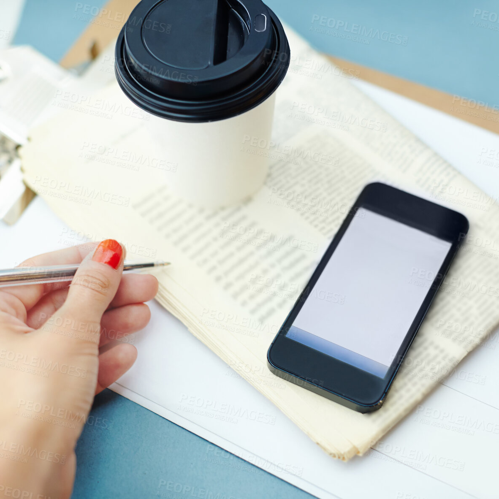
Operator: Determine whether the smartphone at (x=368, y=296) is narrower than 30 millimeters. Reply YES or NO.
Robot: NO
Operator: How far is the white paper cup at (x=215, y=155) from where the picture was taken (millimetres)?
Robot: 336 millimeters, roughly.
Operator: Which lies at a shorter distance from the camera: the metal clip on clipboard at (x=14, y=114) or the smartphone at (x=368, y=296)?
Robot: The smartphone is in front.
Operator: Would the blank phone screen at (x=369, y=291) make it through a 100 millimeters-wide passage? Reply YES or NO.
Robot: YES
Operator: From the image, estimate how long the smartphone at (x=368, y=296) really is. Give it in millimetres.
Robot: 113 millimeters, roughly.
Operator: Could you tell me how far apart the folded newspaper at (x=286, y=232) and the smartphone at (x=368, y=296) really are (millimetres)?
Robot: About 60 millimeters, straight-line.
